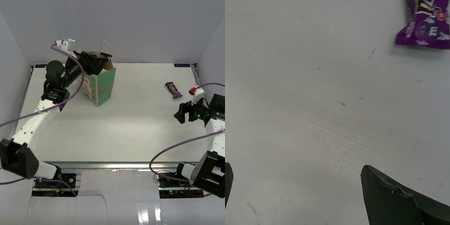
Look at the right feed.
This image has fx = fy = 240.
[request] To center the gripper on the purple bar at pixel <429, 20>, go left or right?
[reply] right
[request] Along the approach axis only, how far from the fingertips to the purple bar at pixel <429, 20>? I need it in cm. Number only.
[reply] 18.0
